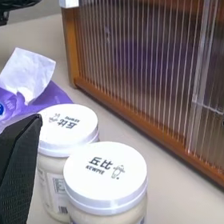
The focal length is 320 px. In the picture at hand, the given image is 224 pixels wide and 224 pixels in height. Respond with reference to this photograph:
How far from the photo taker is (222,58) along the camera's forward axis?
0.250 metres

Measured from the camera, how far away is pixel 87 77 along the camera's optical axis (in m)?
0.439

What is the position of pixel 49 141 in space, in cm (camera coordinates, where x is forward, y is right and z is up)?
(23.6, -4.7, -2.2)

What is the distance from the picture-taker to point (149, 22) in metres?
0.304

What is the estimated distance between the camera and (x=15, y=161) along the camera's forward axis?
0.269 ft

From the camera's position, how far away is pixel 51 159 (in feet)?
0.799

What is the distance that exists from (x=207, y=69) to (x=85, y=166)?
132 millimetres

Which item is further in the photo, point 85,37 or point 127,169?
point 85,37

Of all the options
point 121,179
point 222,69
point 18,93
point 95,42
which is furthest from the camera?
point 95,42

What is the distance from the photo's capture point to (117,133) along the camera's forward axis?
38.0cm

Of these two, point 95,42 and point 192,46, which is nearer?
point 192,46

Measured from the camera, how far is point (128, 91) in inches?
14.69

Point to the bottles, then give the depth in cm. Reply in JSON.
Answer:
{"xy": [104, 192], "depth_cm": 19.3}

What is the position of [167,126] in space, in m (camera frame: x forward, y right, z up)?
(0.335, 0.058, -0.015)

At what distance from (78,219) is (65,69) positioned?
1.150ft

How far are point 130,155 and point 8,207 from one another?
147 millimetres

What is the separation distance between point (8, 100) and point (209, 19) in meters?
0.219

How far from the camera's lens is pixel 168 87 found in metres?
0.312
